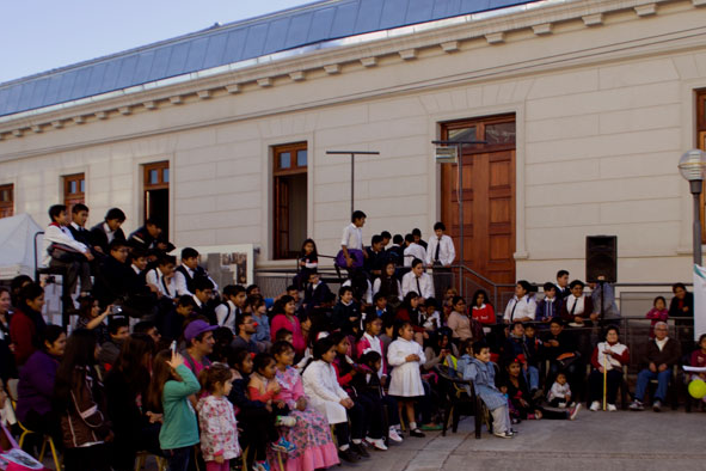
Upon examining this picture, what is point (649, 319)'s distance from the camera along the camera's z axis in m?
14.9

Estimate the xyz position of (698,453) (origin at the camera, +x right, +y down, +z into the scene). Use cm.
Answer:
(389, 245, 972)

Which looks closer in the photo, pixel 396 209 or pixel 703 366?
pixel 703 366

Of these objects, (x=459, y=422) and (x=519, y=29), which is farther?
(x=519, y=29)

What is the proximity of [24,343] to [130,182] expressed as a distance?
1537 centimetres

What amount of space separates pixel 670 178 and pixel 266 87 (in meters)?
9.96

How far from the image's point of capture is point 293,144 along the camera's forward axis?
2129 cm

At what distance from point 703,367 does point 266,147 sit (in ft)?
39.3

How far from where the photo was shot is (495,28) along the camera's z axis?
1788 cm

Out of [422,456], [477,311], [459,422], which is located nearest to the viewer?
[422,456]

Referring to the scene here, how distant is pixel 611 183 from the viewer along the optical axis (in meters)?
16.6

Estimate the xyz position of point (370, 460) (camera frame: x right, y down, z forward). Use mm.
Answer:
(204, 2568, 9949)

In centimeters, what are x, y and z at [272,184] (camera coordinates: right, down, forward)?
(-193, -122, 2159)

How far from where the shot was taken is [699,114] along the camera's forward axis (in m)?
16.1

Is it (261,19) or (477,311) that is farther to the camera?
(261,19)

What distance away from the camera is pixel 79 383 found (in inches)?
259

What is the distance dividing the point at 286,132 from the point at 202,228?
351 centimetres

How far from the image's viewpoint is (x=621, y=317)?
49.5 ft

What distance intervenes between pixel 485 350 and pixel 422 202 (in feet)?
23.8

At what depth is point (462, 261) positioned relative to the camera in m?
17.6

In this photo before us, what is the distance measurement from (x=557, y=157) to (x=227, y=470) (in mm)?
11570

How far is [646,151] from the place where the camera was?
1622 centimetres

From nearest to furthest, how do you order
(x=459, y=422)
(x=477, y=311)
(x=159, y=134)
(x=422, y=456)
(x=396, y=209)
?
1. (x=422, y=456)
2. (x=459, y=422)
3. (x=477, y=311)
4. (x=396, y=209)
5. (x=159, y=134)
